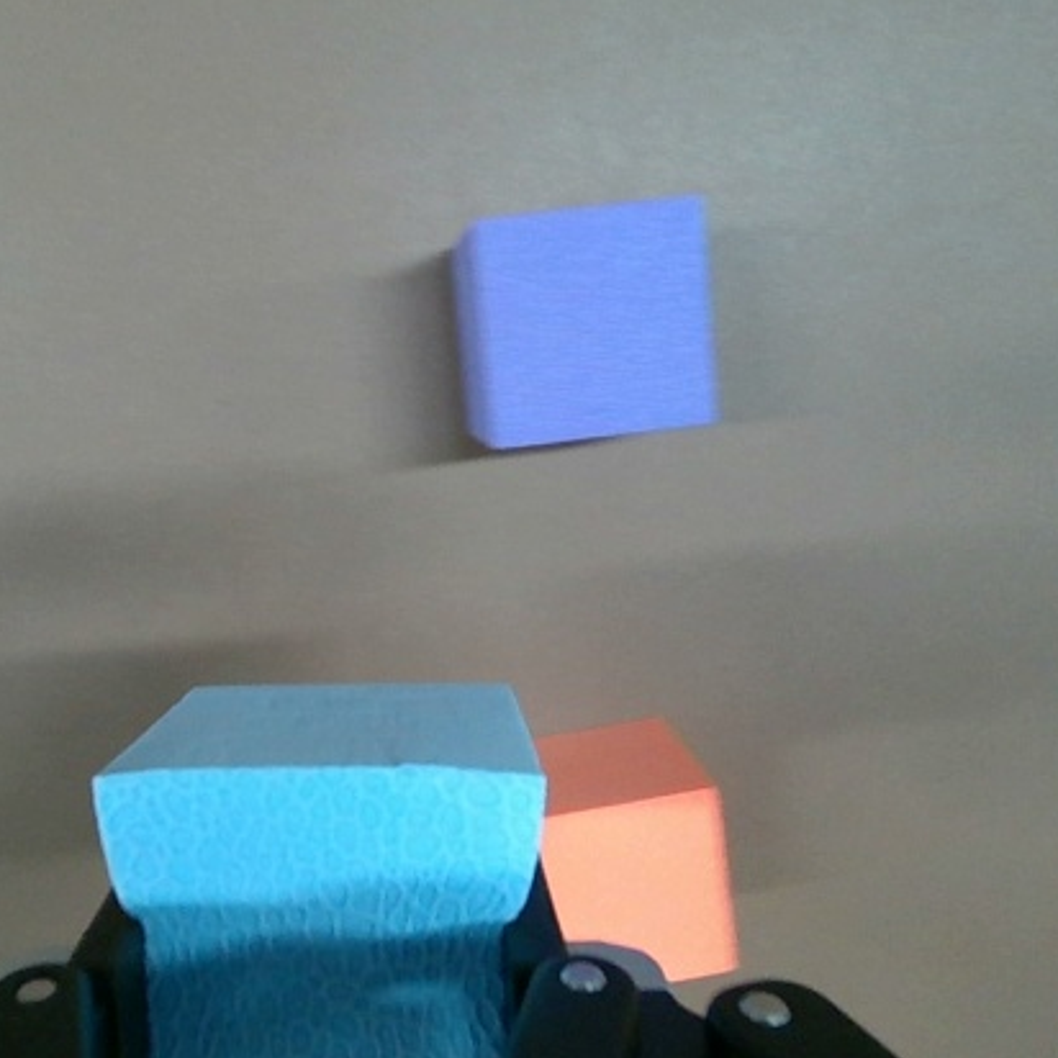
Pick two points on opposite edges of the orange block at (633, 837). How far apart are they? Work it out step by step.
Physical size ~ 7.6 cm
Edge pixels: (620, 722), (647, 954)
Size in pixels = sqrt((647 - 620)**2 + (954 - 722)**2) = 234 px
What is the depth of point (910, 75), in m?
0.304
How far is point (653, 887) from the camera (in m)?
0.283
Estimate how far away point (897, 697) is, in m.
0.338
